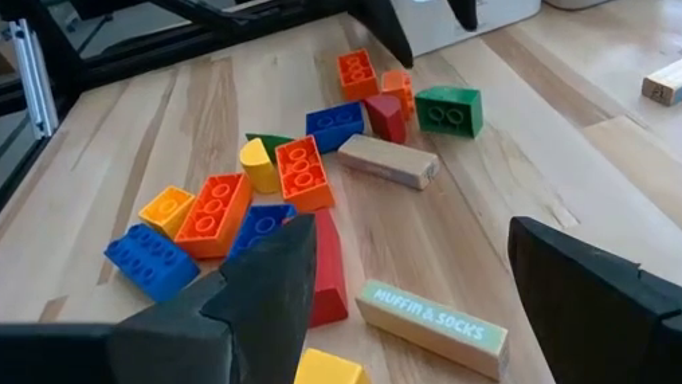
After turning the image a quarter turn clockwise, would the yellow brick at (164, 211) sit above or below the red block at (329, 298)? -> above
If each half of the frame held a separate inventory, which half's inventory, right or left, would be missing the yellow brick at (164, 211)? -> right
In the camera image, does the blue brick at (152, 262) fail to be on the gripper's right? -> yes
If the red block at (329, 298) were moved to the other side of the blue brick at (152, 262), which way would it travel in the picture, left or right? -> left
